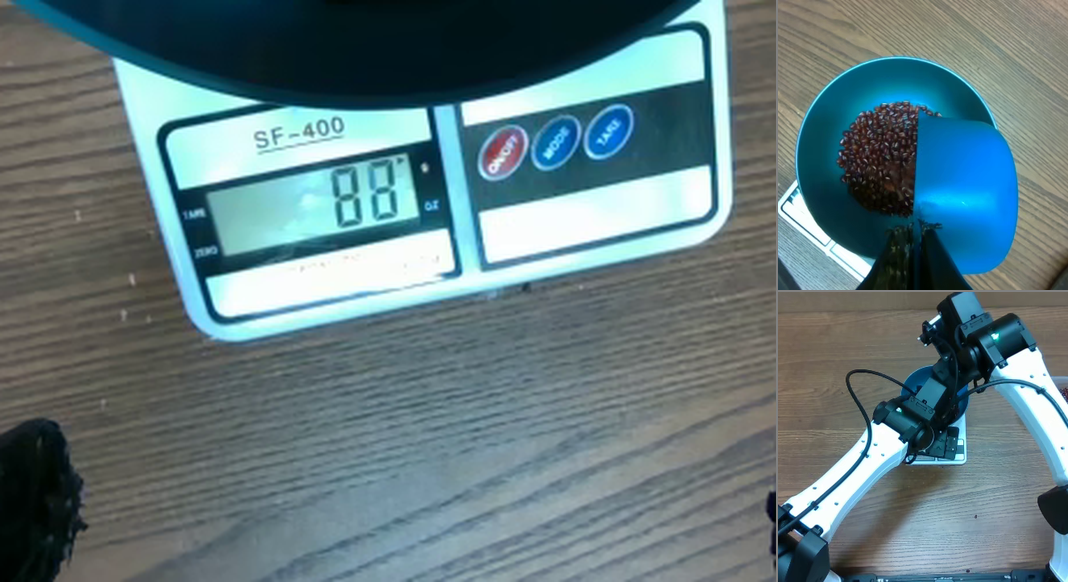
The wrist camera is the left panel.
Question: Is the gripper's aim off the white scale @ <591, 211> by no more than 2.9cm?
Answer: No

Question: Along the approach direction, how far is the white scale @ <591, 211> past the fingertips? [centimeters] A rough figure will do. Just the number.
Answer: 11

